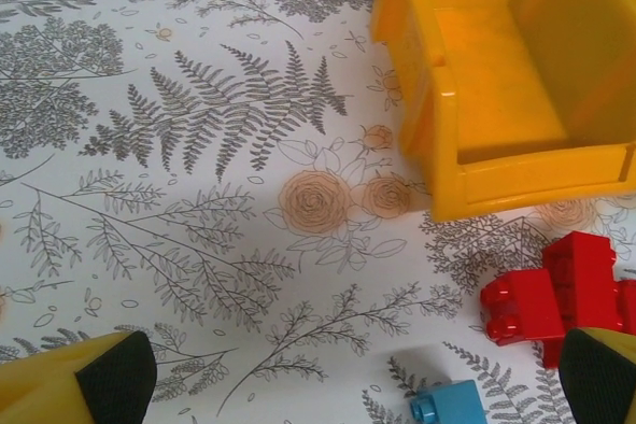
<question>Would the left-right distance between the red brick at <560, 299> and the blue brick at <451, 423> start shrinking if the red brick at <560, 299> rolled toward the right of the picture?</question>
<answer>no</answer>
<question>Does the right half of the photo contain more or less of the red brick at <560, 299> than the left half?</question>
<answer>more</answer>
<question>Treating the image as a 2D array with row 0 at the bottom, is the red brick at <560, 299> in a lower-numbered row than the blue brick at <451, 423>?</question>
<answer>no</answer>
